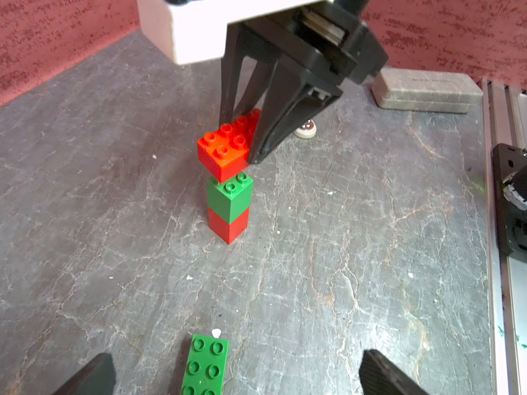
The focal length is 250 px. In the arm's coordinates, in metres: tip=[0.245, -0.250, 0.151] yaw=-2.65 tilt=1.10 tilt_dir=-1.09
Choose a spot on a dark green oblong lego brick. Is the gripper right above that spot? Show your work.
Dark green oblong lego brick: at (231, 194)
Spot straight below the gripper: (233, 392)
Error right in the picture ≈ -0.005 m
Error up in the picture ≈ 0.137 m
Picture right, in the arm's axes = (cos(yaw), sin(yaw)) = (cos(-2.65), sin(-2.65)) = (-0.882, -0.472)
Picture up, in the arm's axes = (-sin(yaw), cos(yaw)) = (0.472, -0.882)
Move = error right × picture right + error up × picture up = -0.005 × (-0.882, -0.472) + 0.137 × (0.472, -0.882) = (0.069, -0.118) m
New position = tip + move = (0.245, -0.250) + (0.069, -0.118) = (0.314, -0.368) m
Distance to move = √(0.069² + (-0.118)²) = 0.137 m
Lined up (within 0.02 m)? 0.137 ≥ 0.02, so no
